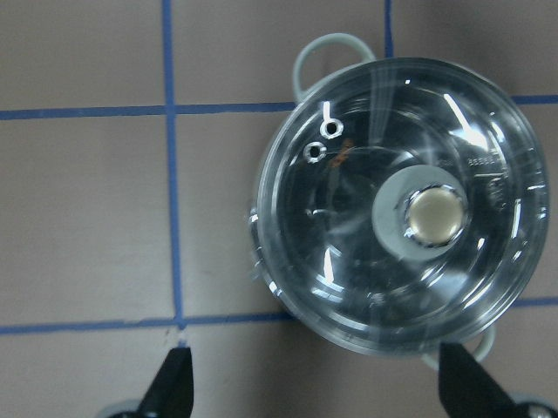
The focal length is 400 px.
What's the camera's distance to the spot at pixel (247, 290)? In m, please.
0.463

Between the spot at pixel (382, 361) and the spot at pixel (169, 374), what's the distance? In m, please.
0.402

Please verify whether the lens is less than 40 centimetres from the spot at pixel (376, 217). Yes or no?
yes

